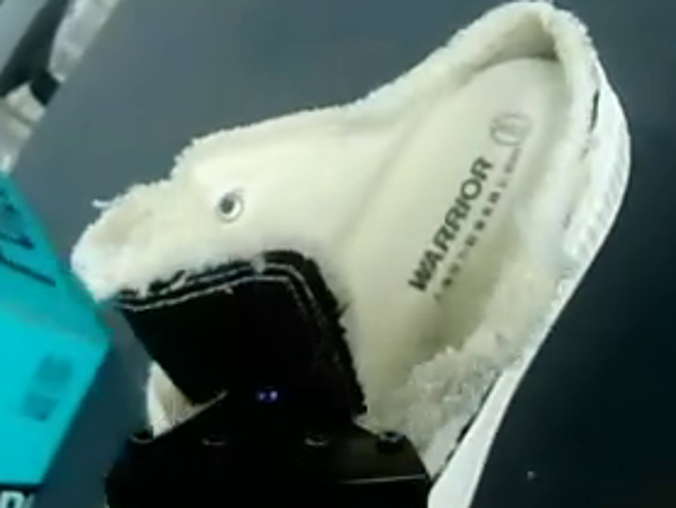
Camera distance of pixel <618, 312> (cm)? Format: JSON
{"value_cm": 15.6}
Give the depth of pixel <667, 15> relative to the camera. Give it in cm. Format: JSON
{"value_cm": 17.5}
Okay, pixel <64, 394> versus pixel <616, 54>: which one's closer to the camera? Format: JSON
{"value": "pixel <616, 54>"}
Find the distance between pixel <407, 390> and pixel <669, 103>. Give it in cm. Format: JSON
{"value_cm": 15.0}
How far back from the lens is pixel <132, 113> (cm)? Format: JSON
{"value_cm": 39.7}
For my depth test, please say which of pixel <407, 390> and pixel <669, 103> is the farther object. Format: JSON
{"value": "pixel <669, 103>"}
Please compute the straight-line distance between pixel <132, 113> and pixel <64, 394>. Give it in cm. Format: JSON
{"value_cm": 24.2}
